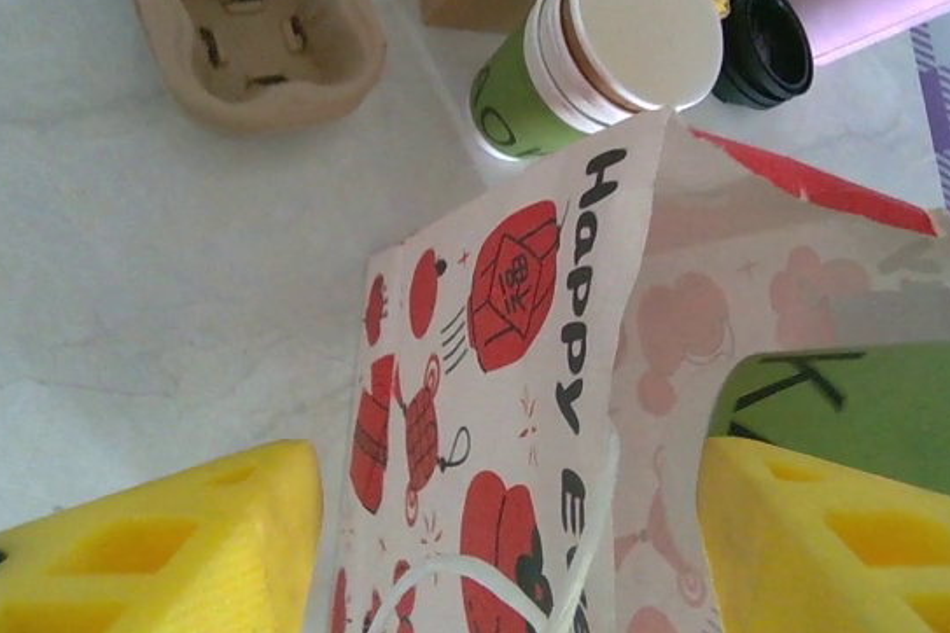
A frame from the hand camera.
When packing items in order from the camera's right side to its left side, would the gripper be packed after the green cup?
Answer: yes
Nudging the green cup sideways with fingers on its right side in the camera's view: away from the gripper or toward the gripper?
Answer: toward the gripper
